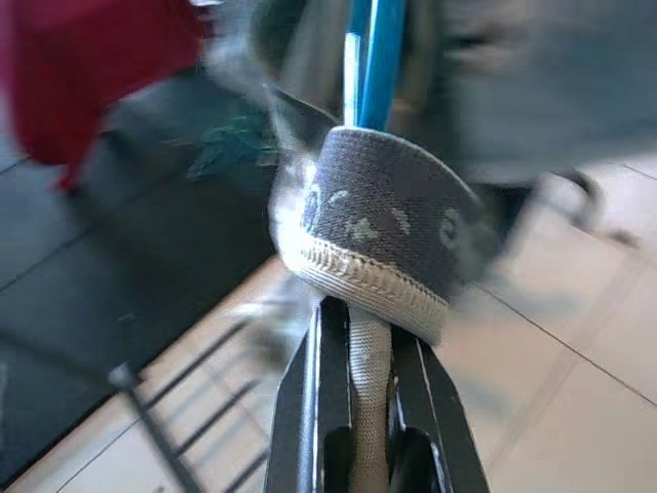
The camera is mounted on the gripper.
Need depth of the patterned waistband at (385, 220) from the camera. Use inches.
3.1

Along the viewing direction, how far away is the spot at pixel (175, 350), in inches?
36.2

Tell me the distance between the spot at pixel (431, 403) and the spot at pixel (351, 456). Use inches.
0.6

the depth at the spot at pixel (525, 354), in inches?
32.6

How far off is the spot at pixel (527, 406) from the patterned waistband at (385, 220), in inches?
33.1

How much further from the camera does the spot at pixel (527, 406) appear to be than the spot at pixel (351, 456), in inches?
28.0

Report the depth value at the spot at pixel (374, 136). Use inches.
3.2

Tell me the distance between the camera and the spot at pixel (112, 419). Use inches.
34.2

